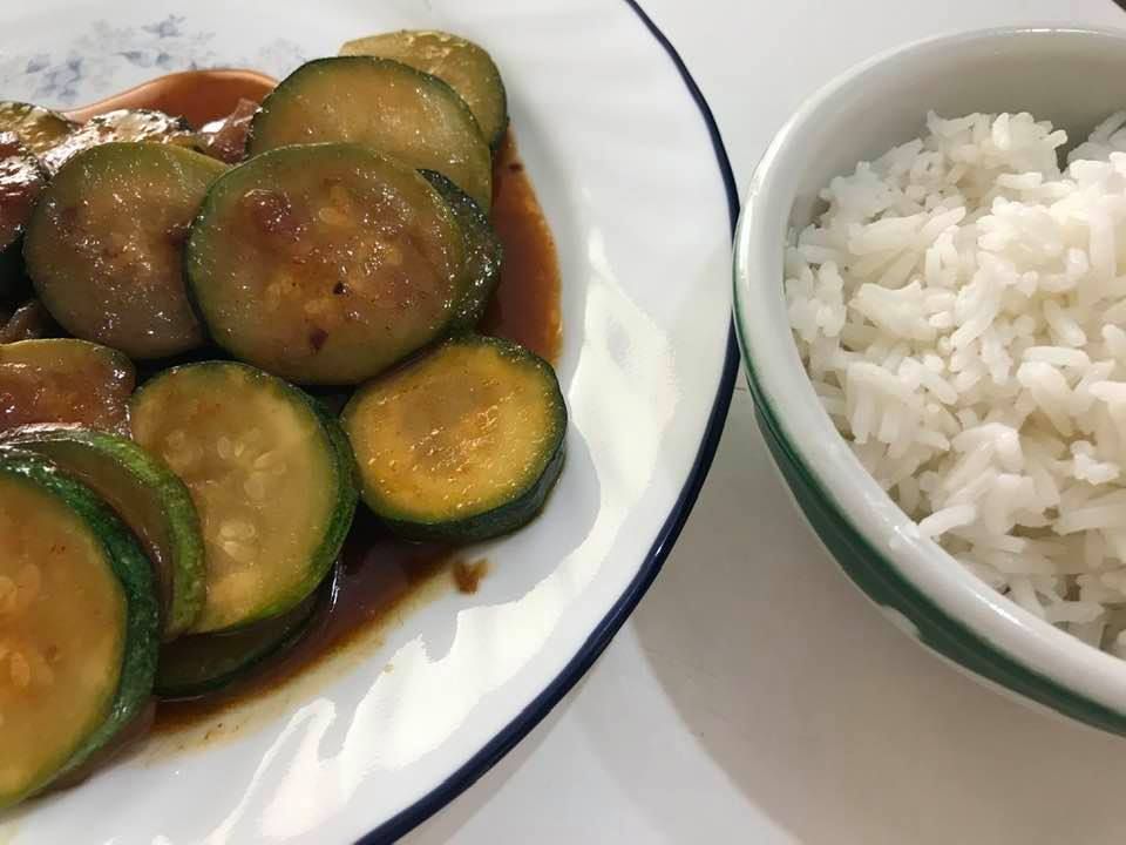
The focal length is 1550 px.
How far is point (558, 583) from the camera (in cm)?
26.1
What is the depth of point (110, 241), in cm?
28.7
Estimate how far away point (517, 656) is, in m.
0.253
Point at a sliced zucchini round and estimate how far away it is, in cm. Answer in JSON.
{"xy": [324, 263], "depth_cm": 28.0}
